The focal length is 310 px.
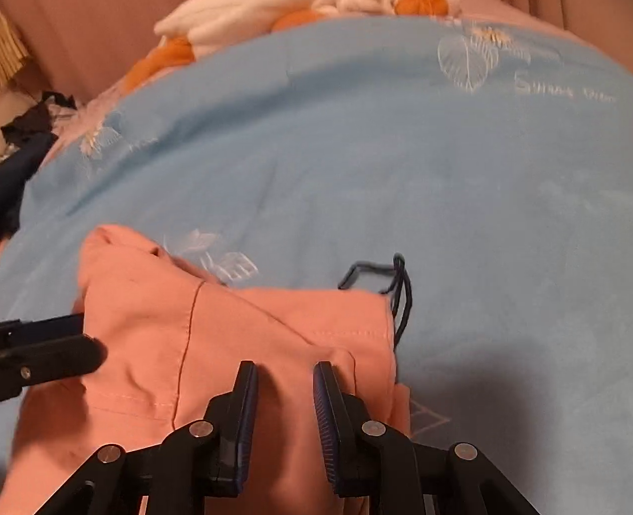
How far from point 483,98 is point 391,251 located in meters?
0.217

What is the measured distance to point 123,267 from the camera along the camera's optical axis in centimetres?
14.2

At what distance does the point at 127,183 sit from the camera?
1.058 ft

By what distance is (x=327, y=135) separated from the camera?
24.7cm

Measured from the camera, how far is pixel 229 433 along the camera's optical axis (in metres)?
0.069

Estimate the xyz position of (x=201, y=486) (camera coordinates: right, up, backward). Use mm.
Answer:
(-26, -53, -53)

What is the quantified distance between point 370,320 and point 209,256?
0.112 metres

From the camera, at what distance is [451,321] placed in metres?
0.120

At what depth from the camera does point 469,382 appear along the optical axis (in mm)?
101

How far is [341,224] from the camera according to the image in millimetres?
176

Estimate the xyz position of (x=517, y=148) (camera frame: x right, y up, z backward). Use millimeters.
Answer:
(155, 86, -187)

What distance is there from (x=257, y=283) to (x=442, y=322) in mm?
95

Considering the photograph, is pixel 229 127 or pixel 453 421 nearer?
pixel 453 421

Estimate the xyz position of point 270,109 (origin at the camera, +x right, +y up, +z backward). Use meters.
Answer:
(-0.047, 0.166, -0.308)

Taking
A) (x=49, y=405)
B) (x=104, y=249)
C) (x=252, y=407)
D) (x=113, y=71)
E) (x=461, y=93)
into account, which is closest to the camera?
(x=252, y=407)

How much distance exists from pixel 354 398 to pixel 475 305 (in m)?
0.072

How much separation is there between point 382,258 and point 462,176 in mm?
88

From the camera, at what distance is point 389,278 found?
0.143m

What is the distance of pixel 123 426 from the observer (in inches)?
4.16

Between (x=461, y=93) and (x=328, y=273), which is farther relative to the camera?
(x=461, y=93)

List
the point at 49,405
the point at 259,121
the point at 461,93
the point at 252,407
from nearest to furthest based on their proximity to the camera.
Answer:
the point at 252,407 → the point at 49,405 → the point at 461,93 → the point at 259,121

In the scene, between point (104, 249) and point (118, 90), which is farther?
point (118, 90)

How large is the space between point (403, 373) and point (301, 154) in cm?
18.8
